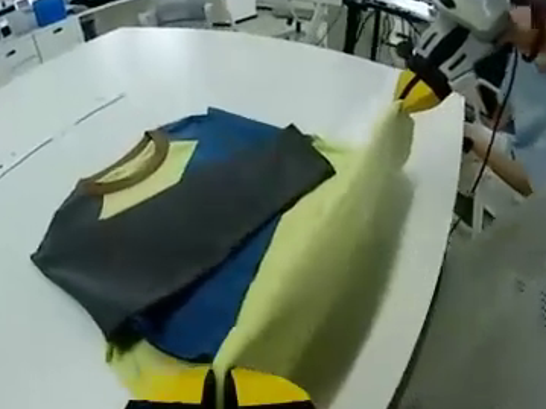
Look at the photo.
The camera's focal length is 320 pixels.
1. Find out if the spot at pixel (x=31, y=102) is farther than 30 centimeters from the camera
Yes
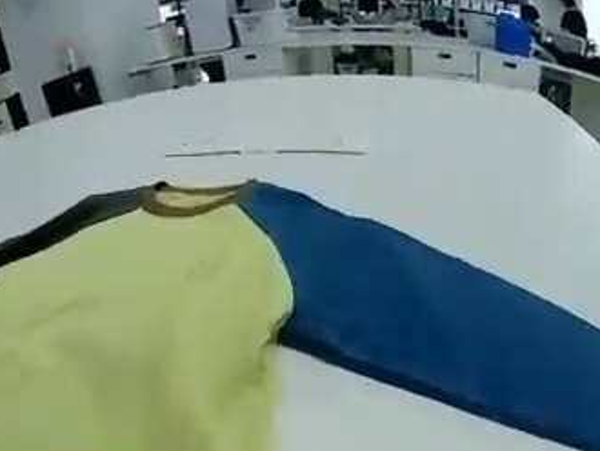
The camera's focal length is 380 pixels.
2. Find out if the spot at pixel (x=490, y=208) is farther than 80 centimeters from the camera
No
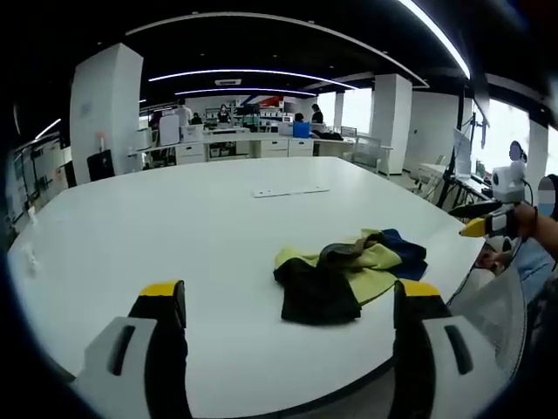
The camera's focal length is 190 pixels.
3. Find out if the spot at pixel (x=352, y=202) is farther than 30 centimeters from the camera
Yes
